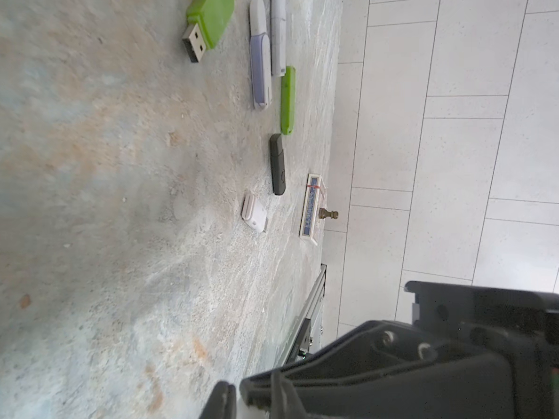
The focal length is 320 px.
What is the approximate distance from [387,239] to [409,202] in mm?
84

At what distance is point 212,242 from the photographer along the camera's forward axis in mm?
190

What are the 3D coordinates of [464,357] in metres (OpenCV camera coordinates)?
(0.065, 0.049, 0.117)

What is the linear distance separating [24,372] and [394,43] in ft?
2.253

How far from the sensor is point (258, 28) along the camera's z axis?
0.207 meters

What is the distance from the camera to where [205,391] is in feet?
0.660

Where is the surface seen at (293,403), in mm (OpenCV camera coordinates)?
(3, 46, 79)

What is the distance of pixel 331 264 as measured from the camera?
72.6 centimetres

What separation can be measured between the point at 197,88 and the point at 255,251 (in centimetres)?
14.3

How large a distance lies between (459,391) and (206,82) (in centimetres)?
16.2

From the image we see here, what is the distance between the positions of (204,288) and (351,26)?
602 mm

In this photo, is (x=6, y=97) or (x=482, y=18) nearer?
(x=6, y=97)

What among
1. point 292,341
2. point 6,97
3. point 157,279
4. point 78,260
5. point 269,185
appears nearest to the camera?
point 6,97

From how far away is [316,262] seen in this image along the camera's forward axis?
60.4cm

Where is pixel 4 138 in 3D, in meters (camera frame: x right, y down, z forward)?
(-0.069, -0.017, 0.074)

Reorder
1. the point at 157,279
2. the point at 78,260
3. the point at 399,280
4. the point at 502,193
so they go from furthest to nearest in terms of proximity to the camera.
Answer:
the point at 399,280 > the point at 502,193 > the point at 157,279 > the point at 78,260

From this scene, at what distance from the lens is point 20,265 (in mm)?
80

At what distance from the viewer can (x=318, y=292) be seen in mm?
630

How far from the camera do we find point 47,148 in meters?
0.084

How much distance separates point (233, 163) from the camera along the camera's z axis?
207mm

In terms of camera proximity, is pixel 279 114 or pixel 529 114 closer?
pixel 279 114

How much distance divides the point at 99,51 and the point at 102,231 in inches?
2.20

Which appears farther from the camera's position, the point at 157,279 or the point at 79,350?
the point at 157,279
